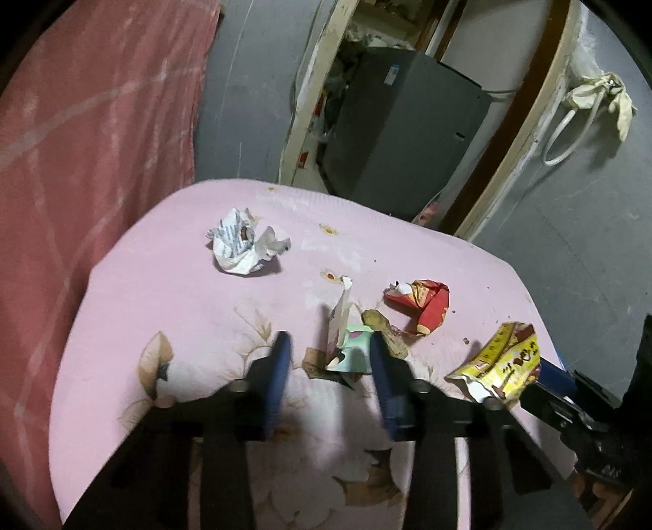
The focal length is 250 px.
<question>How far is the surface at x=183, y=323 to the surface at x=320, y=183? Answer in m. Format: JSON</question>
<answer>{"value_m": 1.350}</answer>
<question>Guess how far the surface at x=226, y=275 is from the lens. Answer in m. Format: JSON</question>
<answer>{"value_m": 0.146}</answer>
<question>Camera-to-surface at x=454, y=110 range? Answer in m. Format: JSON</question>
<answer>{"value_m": 0.800}</answer>
